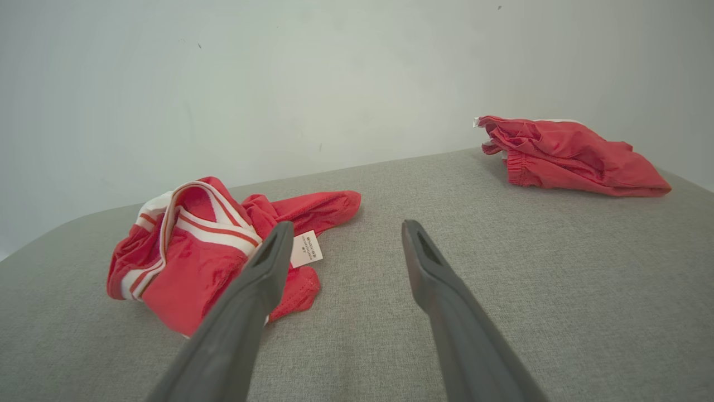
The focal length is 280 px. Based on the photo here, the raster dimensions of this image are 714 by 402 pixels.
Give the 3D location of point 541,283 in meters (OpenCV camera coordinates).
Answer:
(0.138, 0.046, 0.200)

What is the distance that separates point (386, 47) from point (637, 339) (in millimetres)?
566

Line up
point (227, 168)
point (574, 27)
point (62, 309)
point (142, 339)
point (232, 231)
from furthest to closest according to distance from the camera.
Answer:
point (227, 168) → point (574, 27) → point (62, 309) → point (142, 339) → point (232, 231)

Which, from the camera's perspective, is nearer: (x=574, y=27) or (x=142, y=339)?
(x=142, y=339)

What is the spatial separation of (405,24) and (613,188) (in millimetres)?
450

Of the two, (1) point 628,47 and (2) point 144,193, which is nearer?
(1) point 628,47

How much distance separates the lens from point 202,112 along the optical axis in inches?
23.53

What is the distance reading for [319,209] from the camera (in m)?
0.28

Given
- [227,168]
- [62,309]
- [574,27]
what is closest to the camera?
[62,309]

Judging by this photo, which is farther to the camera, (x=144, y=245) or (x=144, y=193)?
(x=144, y=193)

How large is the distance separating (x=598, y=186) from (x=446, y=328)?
0.30 meters

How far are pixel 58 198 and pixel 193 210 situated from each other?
866 millimetres

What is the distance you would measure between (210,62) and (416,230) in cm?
64.4

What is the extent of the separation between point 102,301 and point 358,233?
0.27 m

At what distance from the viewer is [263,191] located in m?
0.43

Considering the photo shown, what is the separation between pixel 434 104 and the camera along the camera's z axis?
571 millimetres

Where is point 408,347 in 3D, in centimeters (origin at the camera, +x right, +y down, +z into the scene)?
(3.4, 8.4, 18.1)

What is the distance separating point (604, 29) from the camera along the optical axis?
48.5cm

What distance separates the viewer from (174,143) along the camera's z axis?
0.63 meters

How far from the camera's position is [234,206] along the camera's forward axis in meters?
0.22

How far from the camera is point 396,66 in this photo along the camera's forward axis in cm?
54.0

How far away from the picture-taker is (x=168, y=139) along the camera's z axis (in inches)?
24.79

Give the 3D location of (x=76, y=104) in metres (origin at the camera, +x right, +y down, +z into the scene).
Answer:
(-0.657, -0.273, 0.595)
